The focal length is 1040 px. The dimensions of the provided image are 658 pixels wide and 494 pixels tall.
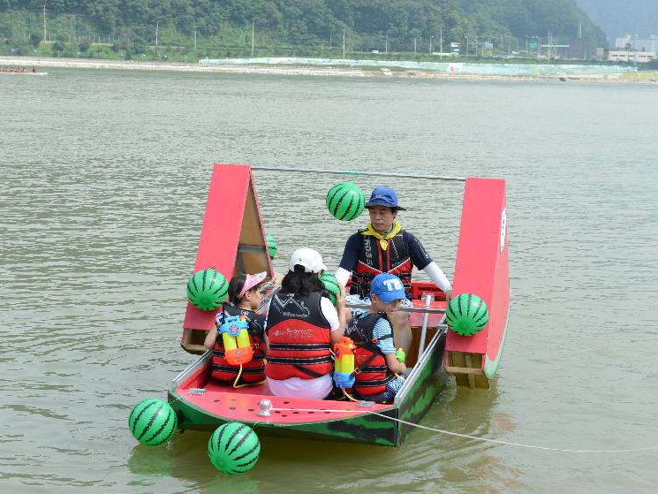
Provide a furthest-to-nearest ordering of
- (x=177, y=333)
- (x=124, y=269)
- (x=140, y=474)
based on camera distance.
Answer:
(x=124, y=269) → (x=177, y=333) → (x=140, y=474)

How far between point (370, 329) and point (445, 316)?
63.4 inches

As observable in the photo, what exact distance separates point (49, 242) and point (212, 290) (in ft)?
26.9

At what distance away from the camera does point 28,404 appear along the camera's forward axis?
9847mm

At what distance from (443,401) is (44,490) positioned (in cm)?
396

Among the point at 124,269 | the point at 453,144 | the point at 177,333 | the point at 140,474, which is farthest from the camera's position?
the point at 453,144

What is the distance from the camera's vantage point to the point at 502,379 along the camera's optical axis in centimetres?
1116

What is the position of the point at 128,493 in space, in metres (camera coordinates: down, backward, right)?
(1.89, -8.01, -1.54)

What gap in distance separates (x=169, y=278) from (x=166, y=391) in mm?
4734

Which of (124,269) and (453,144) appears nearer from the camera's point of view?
(124,269)

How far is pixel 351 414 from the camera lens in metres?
7.85

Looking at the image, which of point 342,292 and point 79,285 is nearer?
point 342,292

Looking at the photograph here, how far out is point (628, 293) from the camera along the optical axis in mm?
15056

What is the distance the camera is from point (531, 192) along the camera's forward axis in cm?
2552

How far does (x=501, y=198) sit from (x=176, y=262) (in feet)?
23.5

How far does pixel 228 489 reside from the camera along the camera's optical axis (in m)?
8.04

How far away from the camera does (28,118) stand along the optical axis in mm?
41865

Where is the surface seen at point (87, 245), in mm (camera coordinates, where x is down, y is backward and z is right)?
(-29, -16965, -3915)

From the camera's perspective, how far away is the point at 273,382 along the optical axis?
8.34 m

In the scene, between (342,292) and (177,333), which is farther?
(177,333)

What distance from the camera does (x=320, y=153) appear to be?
33.4 metres

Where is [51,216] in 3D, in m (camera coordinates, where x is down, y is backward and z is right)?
(-0.56, -19.34, -5.13)

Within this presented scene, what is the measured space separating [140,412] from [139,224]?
1109 cm
